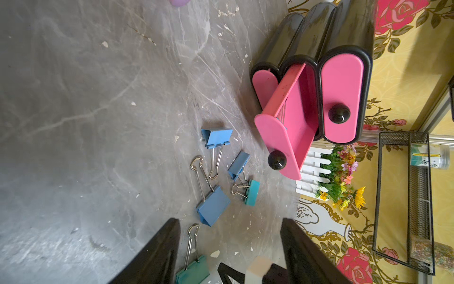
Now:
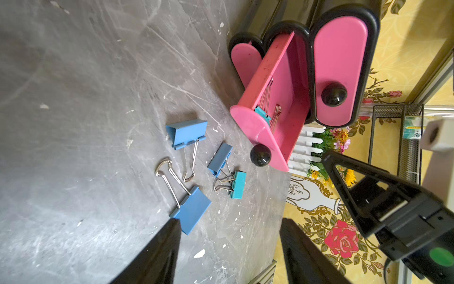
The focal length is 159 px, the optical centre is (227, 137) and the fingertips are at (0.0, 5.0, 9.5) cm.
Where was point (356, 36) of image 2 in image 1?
[355, 69]
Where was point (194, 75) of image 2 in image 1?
[223, 92]
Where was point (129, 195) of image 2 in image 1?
[171, 181]
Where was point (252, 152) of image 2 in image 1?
[270, 157]
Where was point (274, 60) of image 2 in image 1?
[291, 82]
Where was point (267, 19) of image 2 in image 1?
[282, 53]
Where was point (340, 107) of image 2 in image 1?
[345, 124]
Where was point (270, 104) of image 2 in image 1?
[285, 119]
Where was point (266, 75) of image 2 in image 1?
[284, 92]
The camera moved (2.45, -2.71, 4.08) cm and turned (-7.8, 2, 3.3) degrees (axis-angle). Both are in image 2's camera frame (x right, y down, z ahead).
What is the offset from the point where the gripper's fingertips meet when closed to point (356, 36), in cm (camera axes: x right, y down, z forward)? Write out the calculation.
In image 1: (355, 69)
Lens distortion: small
With the camera's turn undone = (355, 69) rotated by (7.8, -2, -3.3) degrees = (350, 36)
Shift in x = 350 - 356 = -6 px, too small to triangulate
Estimated depth ~ 17.6 cm
Right of the camera ~ 14.4 cm
Down from the camera ~ -10.5 cm
From the fingertips = (right, down, depth) - fingertips = (14.4, -10.5, 17.6) - (0.0, 5.0, 9.5) = (14.4, -15.5, 8.1) cm
Would the fingertips close on that exact spot? no
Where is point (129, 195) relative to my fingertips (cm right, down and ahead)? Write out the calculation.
In image 1: (171, 181)
Lens distortion: small
With the camera's turn undone = (171, 181) rotated by (7.8, -2, -3.3) degrees = (168, 162)
Shift in x = 168 - 129 = 39 px
Pixels from centre = 168 - 227 = -59 px
Depth = (focal length * move right - pixels from centre * move ahead) / shift = (159 * 2.45 - (-59) * 4.08) / 39 = (389.55 - (-240.72)) / 39 = 630.27 / 39 = 16.2 cm
Right of the camera ~ -10.1 cm
Down from the camera ~ 5.6 cm
From the fingertips = (right, down, depth) - fingertips = (-10.1, 5.6, 16.2) - (0.0, 5.0, 9.5) = (-10.1, 0.6, 6.7) cm
Would the fingertips close on that exact spot? no
